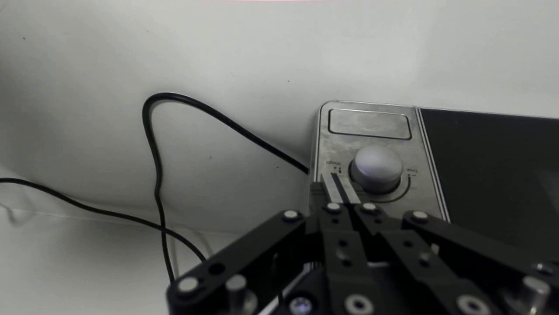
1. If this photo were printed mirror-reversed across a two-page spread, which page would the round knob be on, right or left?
left
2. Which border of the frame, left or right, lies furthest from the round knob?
left
